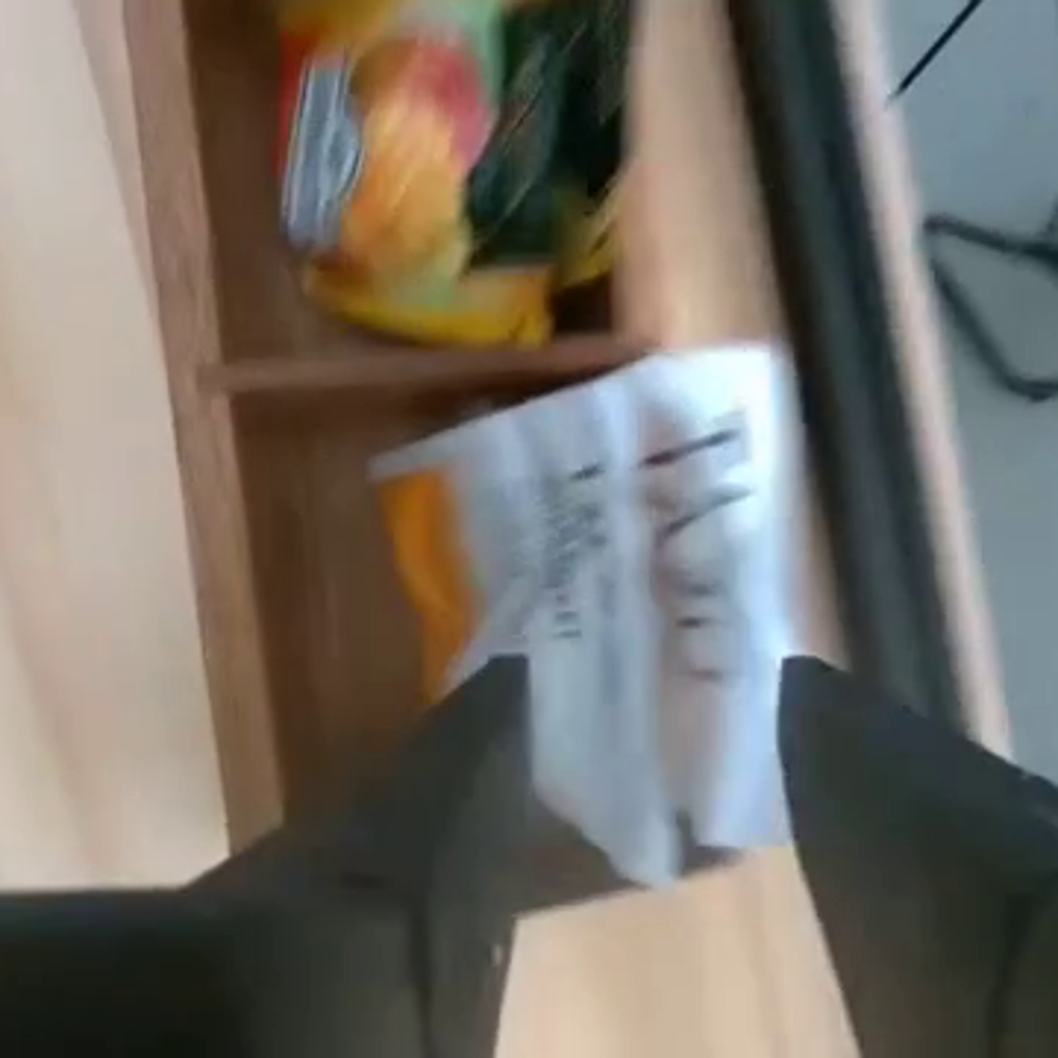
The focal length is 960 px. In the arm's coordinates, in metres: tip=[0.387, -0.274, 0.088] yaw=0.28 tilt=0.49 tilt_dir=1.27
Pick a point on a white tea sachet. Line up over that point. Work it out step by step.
White tea sachet: pixel (627, 559)
Going straight down, the gripper lands at: (608, 677)
Error right in the image: about 0.002 m
Error up in the image: about 0.016 m
Image right, in the arm's axes = (cos(yaw), sin(yaw)) = (cos(0.28), sin(0.28)) = (0.961, 0.276)
Image up, in the arm's axes = (-sin(yaw), cos(yaw)) = (-0.276, 0.961)
Move = error right * image right + error up * image up = 0.002 * (0.961, 0.276) + 0.016 * (-0.276, 0.961) = (-0.002, 0.016) m
Target = tip + move = (0.387, -0.274) + (-0.002, 0.016) = (0.385, -0.258) m
Length of the move = sqrt((-0.002)^2 + 0.016^2) = 0.016 m
Already lined up (within 0.02 m)? 0.016 < 0.02, so yes
